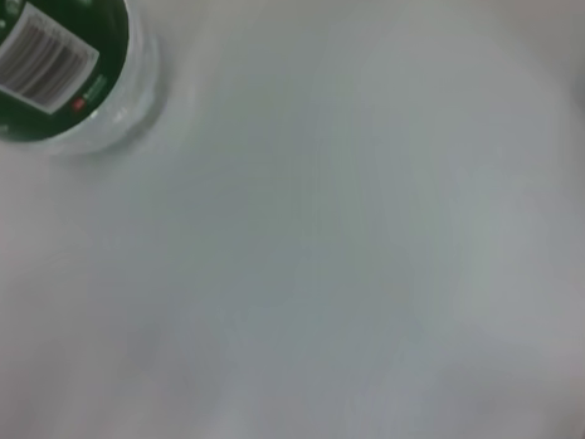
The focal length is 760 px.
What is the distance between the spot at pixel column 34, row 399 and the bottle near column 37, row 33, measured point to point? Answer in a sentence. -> distance from the spot at pixel column 34, row 399 to the bottle near column 37, row 33 is roughly 11.4 cm
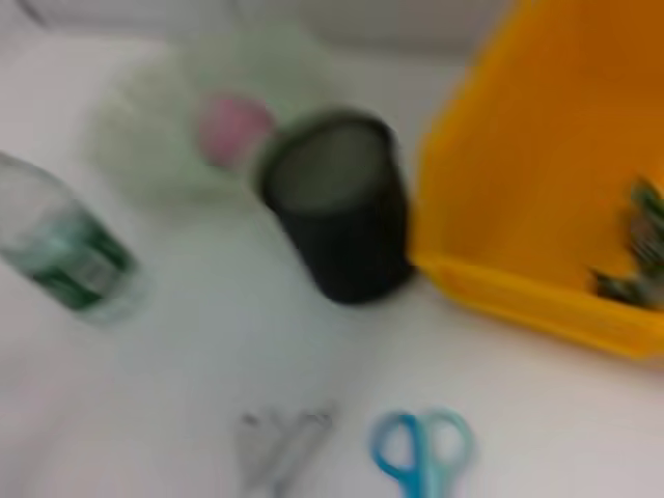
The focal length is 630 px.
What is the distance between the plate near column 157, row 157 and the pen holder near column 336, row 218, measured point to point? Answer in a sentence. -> distance from the plate near column 157, row 157 to the pen holder near column 336, row 218 is roughly 26.7 cm
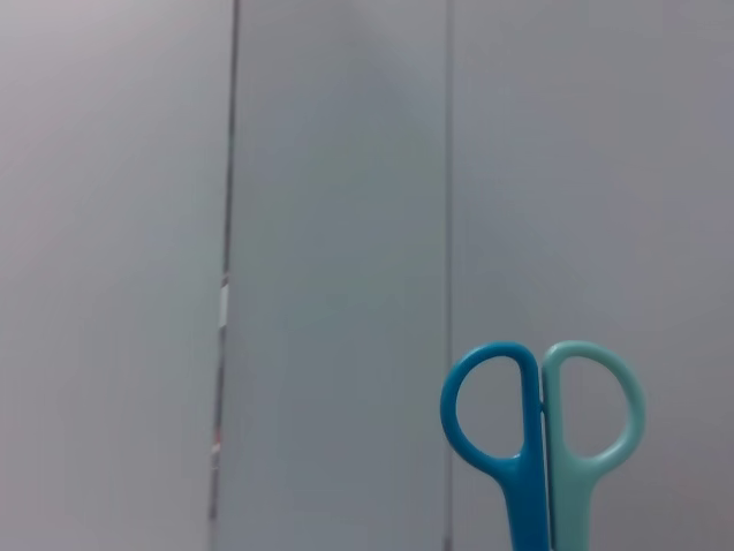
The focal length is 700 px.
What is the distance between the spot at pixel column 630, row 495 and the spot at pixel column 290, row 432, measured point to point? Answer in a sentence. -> distance from the spot at pixel column 630, row 495 to the spot at pixel column 290, row 432 is roughly 33.1 cm
